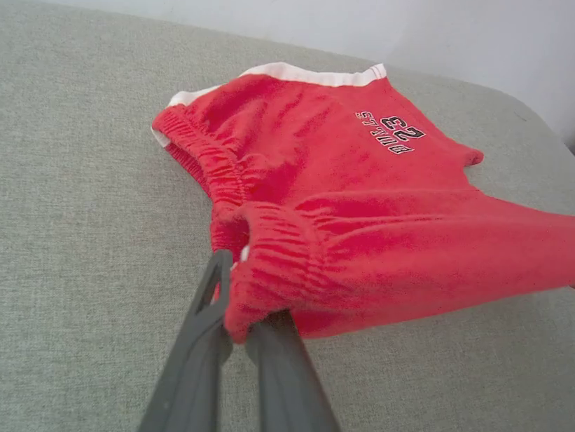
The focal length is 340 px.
Question: Tell me if point (x=29, y=160) is beyond 30 centimetres from the camera.
Answer: No

Question: Tell me if point (x=453, y=22) is beyond 100 centimetres from the camera.
Answer: No

Question: Tell me if point (x=443, y=1) is beyond 30 centimetres from the camera.
Answer: Yes

Question: Tell me if point (x=405, y=141) is beyond 60 centimetres from the camera.
Answer: No

Question: Tell me if point (x=11, y=149) is beyond 40 centimetres from the camera.
Answer: No

Question: Tell me if point (x=554, y=27) is beyond 100 centimetres from the camera.
Answer: No

Question: distance from point (x=453, y=22) to point (x=11, y=149) in centimetres? Digits only.
Answer: 66.2

